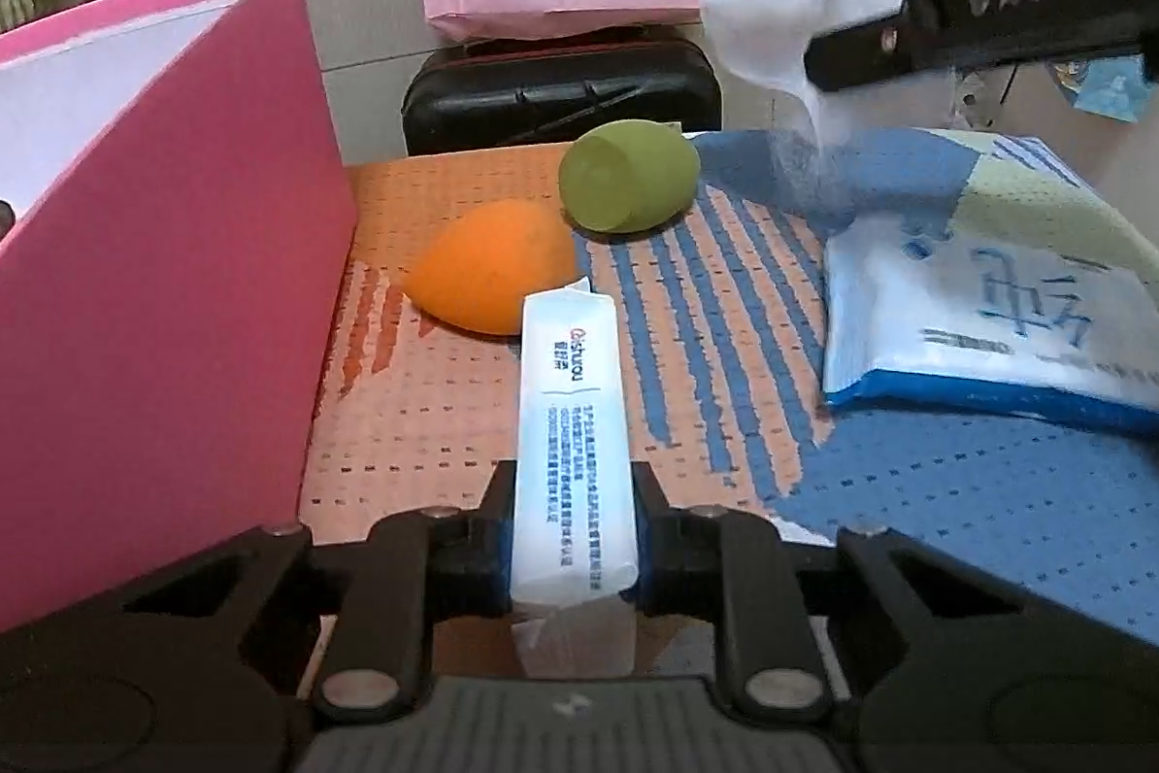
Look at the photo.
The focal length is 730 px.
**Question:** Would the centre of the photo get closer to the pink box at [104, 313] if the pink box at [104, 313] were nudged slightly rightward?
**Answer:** Yes

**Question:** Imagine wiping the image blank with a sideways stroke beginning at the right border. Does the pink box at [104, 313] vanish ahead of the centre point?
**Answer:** No

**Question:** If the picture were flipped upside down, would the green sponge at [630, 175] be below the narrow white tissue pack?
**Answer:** Yes

